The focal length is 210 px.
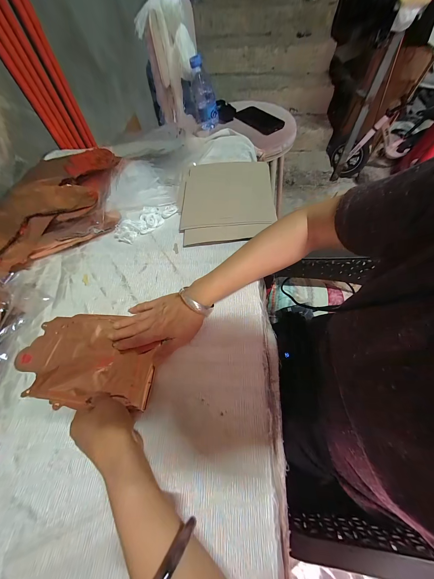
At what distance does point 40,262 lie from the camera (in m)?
0.450

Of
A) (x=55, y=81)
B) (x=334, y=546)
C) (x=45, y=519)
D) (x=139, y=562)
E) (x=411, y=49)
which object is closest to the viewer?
(x=139, y=562)

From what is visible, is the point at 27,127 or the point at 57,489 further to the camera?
the point at 27,127

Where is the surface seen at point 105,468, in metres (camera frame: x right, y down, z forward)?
(-0.108, 0.174, 0.207)

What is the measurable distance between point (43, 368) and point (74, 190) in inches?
16.20

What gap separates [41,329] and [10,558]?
0.277 m

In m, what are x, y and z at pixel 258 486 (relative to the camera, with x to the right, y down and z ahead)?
(0.047, 0.226, 0.243)

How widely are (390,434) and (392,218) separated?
228 mm

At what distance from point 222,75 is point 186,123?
1.136 metres

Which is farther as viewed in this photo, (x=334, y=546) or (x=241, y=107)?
(x=241, y=107)

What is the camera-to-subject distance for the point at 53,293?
413mm

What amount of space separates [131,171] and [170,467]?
0.586m

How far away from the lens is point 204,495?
24.6cm

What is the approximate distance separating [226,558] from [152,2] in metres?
1.023

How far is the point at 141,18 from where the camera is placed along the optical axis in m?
0.524

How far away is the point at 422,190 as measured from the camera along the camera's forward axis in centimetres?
21.9

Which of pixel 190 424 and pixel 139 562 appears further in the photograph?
pixel 190 424

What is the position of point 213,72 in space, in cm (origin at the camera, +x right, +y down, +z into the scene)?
(-1.9, -138.4, 136.1)

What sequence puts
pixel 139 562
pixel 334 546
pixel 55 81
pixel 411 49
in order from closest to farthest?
pixel 139 562 < pixel 334 546 < pixel 55 81 < pixel 411 49

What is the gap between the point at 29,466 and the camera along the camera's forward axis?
0.280 m

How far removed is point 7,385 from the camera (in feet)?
1.094

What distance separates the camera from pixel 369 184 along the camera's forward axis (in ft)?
0.848

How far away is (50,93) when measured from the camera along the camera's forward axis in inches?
25.77
